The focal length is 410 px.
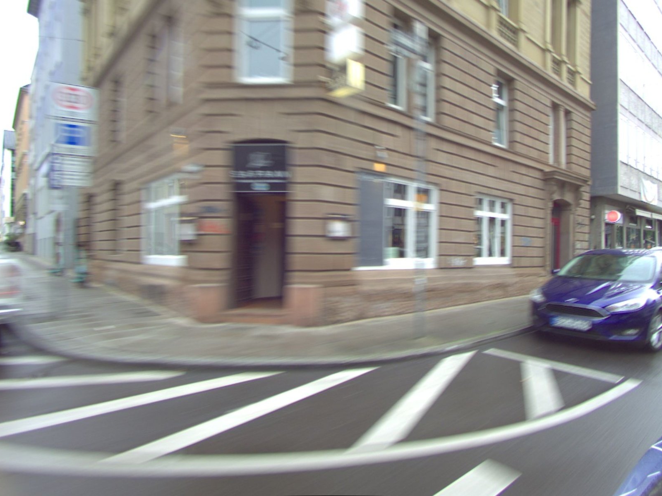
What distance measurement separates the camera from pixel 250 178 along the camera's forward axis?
7211 millimetres

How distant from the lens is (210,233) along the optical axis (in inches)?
283

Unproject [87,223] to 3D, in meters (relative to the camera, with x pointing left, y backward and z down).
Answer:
(8.99, -15.24, -0.88)

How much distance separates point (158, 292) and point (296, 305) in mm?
3473

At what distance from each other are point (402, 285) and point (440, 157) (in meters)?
3.02

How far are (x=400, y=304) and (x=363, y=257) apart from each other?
49.7 inches

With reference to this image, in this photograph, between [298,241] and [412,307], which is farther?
[412,307]

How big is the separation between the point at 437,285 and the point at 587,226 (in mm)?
9312

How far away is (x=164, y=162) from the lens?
8.64 m

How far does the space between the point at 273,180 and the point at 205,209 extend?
1276 millimetres

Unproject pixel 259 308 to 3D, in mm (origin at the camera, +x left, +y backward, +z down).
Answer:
(1262, -7280, 1033)

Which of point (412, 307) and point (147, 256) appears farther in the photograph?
point (147, 256)

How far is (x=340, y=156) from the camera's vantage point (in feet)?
23.8

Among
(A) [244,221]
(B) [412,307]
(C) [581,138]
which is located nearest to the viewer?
(A) [244,221]

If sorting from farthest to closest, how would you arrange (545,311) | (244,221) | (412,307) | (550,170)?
1. (550,170)
2. (412,307)
3. (244,221)
4. (545,311)

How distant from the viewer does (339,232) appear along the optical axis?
7288 mm

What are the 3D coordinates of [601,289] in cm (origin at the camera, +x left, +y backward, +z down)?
(-410, -619, 60)

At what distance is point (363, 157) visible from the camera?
767cm

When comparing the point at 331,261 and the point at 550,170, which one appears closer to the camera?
the point at 331,261

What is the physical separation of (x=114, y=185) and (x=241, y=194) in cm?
672

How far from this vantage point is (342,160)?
7.30 meters

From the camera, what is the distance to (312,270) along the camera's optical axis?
7.05 metres

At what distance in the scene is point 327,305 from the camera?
22.8ft
